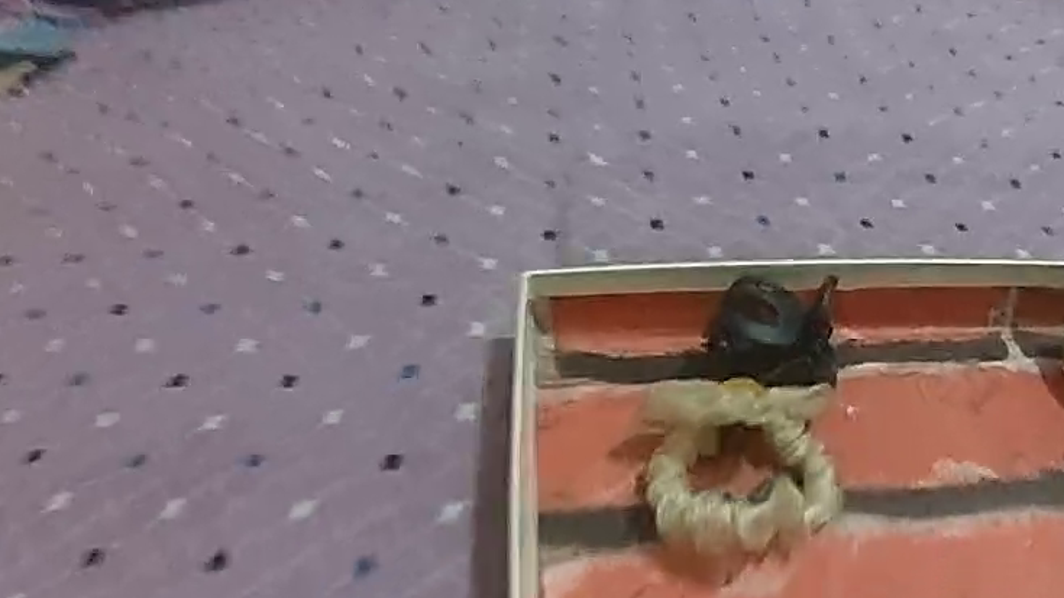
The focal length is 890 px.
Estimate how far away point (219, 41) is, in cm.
68.6
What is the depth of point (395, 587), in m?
0.28
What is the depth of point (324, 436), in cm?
33.2
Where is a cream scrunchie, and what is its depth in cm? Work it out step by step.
Position in the image: (692, 413)
Opposite edges: (648, 470), (832, 463)
Size in the image = sqrt((832 - 648)^2 + (470 - 463)^2) = 184 px
Actual size: about 6.4 cm
Distance = focal length * actual size / size in the image = 890 * 6.4 / 184 = 31.0 cm
